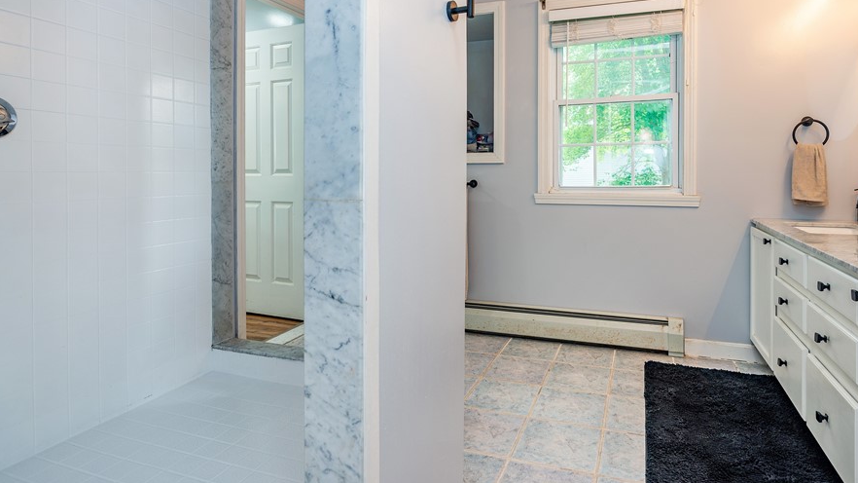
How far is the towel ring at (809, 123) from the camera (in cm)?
243.3
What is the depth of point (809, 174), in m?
2.393
